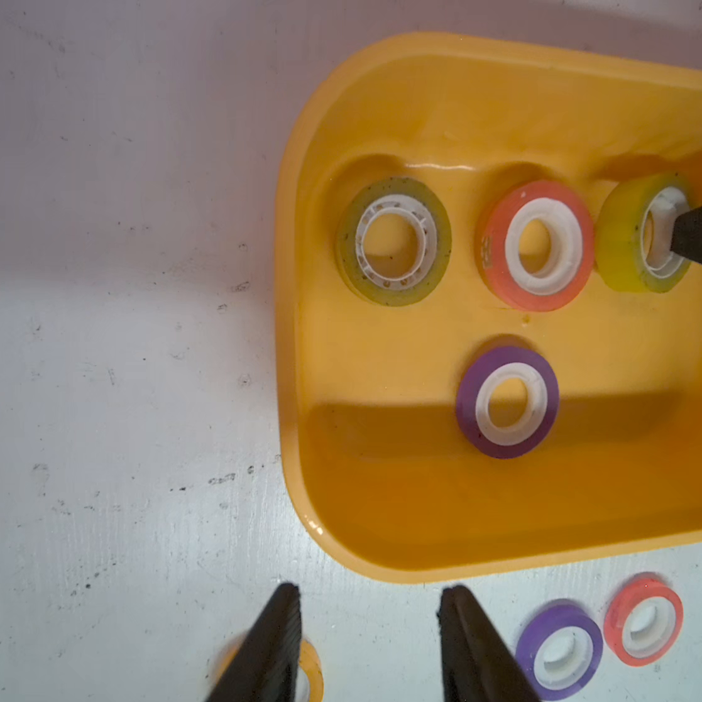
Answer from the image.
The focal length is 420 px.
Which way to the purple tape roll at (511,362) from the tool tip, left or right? The purple tape roll at (511,362)? right.
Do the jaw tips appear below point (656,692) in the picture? No.
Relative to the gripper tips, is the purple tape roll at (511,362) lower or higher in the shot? The purple tape roll at (511,362) is higher in the shot.
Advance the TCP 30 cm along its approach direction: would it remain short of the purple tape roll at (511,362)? no
